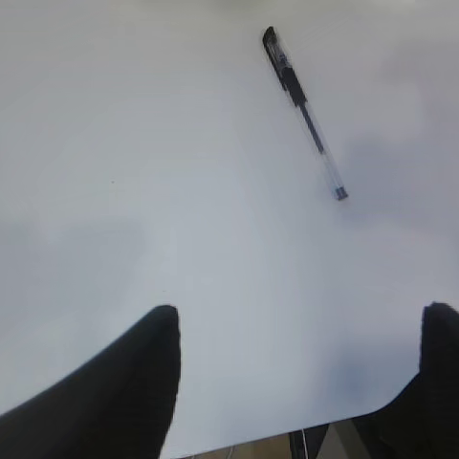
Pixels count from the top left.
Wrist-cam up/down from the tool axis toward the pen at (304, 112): Up.
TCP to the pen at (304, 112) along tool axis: 275 mm.
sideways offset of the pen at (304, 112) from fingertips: Right by 5 mm.
